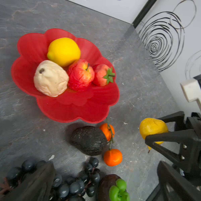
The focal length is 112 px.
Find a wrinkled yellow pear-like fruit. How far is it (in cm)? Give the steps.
Location: (153, 126)
Edges: (139, 130), (164, 122)
Size in pixels = √((164 - 139)² + (130 - 122)²) = 26 px
True size ≈ 5.1 cm
Depth = focal length × true size / size in pixels = 112 × 5.1 / 26 = 22.0 cm
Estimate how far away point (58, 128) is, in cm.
25.2
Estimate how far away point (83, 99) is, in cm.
31.3
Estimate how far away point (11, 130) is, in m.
0.21
